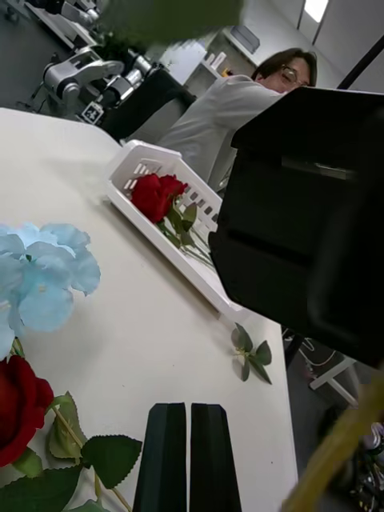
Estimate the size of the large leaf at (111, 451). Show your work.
Actual size ≈ 2.9 cm
Opposite edges: (99, 436), (129, 472)
Size in pixels = √((129 − 99)² + (472 − 436)²) = 47 px
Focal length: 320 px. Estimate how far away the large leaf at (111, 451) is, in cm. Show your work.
Depth = focal length × actual size ÷ size in pixels = 320 × 2.9 ÷ 47 = 19.7 cm
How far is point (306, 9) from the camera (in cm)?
414.4
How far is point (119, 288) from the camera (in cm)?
42.5
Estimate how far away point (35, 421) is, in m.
0.177
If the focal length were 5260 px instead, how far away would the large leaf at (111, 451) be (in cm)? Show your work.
Depth = focal length × actual size ÷ size in pixels = 5260 × 2.9 ÷ 47 = 324.6 cm
